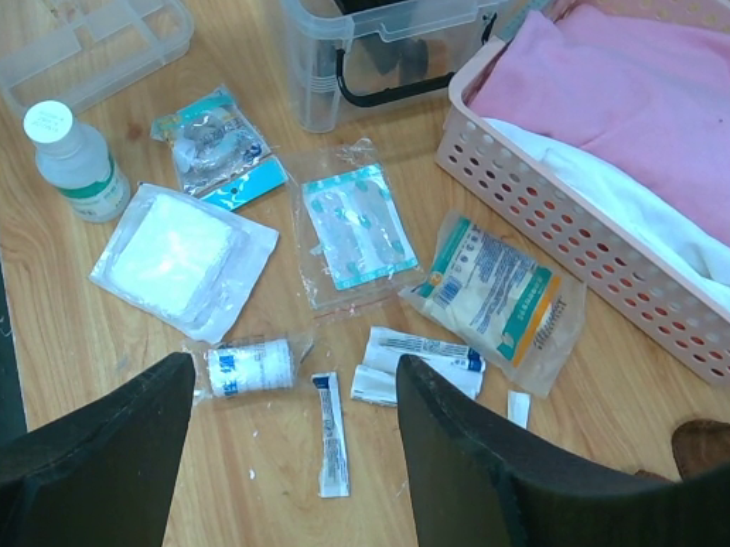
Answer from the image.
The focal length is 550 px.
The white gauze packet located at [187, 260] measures 4.3 inches across.
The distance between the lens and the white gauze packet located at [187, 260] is 15.4 inches.
